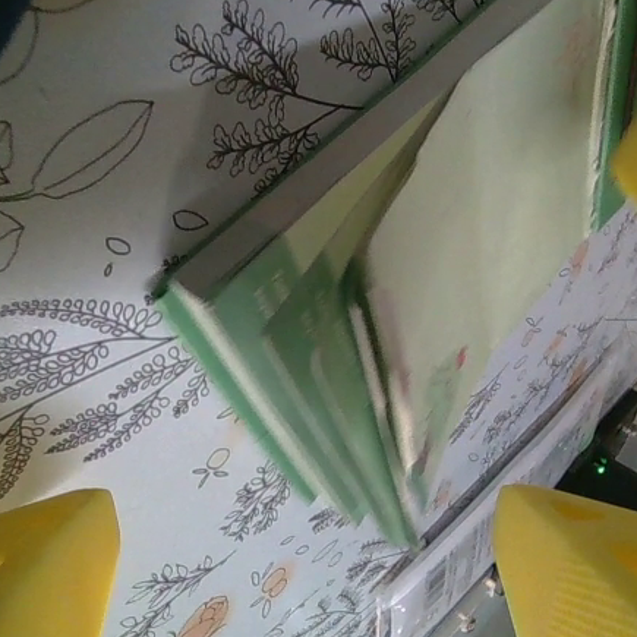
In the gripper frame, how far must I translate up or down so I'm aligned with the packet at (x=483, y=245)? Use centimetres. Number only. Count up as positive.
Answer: 2.5
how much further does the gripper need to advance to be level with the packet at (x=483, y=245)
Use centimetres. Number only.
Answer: 6.0
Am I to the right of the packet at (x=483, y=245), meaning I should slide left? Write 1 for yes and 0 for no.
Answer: 0
